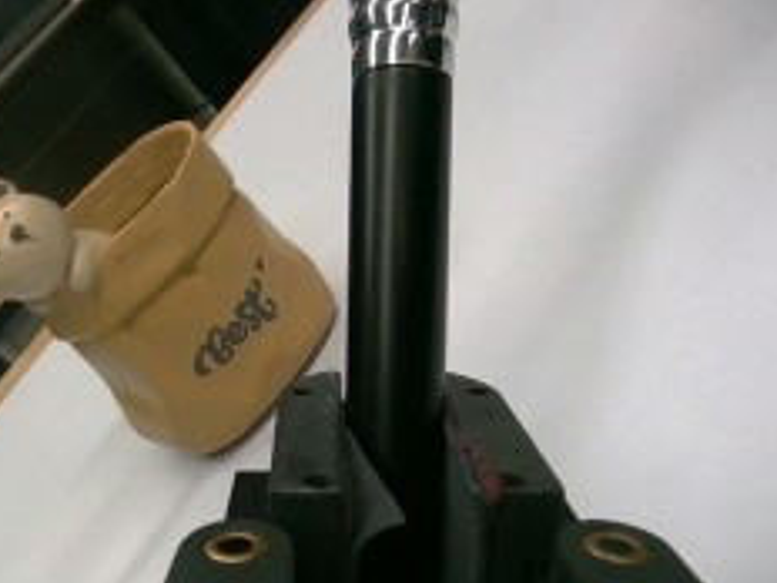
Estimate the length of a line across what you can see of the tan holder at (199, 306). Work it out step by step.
True span ≈ 7.3 cm
Edges: (84, 359), (226, 164)
Span in pixels = sqrt((226 - 84)^2 + (359 - 164)^2) = 241 px
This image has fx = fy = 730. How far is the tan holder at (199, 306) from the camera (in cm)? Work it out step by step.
Distance from the camera = focal length * true span / span in pixels = 730 * 7.3 / 241 = 22.1 cm
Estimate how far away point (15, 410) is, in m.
0.39
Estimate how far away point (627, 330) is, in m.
0.17
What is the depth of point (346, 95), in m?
0.37
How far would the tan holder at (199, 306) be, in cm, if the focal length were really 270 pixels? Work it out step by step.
Distance from the camera = focal length * true span / span in pixels = 270 * 7.3 / 241 = 8.2 cm
